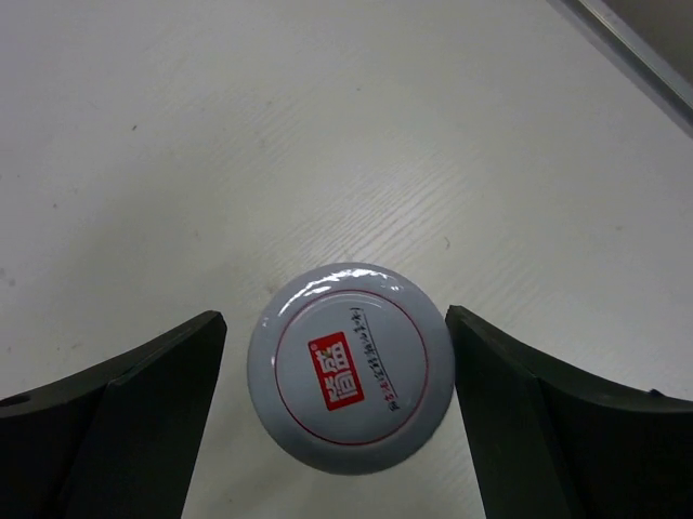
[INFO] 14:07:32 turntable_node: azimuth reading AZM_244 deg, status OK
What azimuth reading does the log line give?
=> AZM_244 deg
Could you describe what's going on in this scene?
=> Two dark gripper jaws are positioned on either side of a round, shiny pale-grey object with a red label on top. It stands on a pale, slightly speckled surface, and a metallic-looking edge runs across the upper right corner.
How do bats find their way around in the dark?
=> Many bats use echolocation, making high-pitched sounds and listening for the echoes.
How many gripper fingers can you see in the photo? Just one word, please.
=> Two
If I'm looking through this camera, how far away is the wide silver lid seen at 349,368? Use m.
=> 0.123
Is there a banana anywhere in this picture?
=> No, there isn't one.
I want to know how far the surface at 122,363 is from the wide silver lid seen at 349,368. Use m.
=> 0.058
